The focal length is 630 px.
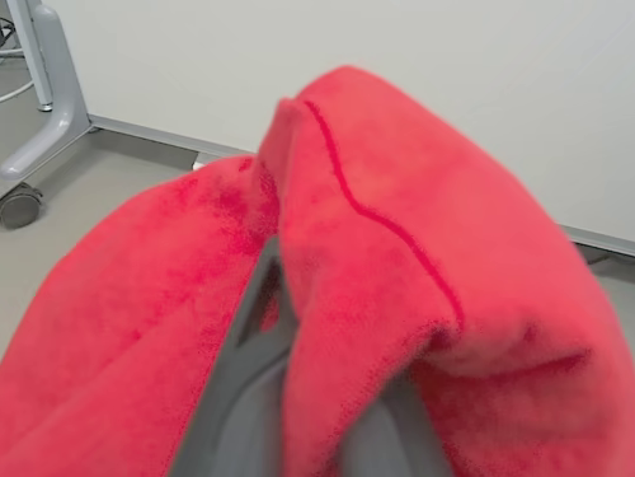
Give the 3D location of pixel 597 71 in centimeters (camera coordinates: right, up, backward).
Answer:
(27.2, 16.2, -59.8)

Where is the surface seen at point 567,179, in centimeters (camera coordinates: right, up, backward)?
(27.6, 6.5, -68.8)

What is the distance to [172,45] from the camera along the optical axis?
0.782 metres

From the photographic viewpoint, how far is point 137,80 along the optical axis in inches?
33.38

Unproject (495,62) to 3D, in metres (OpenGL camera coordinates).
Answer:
(0.182, 0.180, -0.633)

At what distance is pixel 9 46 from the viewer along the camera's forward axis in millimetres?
1240

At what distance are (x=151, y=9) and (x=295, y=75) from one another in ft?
0.658

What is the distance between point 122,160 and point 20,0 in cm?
31.6

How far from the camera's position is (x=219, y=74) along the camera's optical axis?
784 millimetres

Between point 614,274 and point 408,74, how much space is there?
0.363 m

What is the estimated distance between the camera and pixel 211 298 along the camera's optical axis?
9.9cm

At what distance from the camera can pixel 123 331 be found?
0.104m

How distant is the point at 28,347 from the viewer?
0.114 m

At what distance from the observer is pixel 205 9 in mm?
730

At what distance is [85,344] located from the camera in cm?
10.7
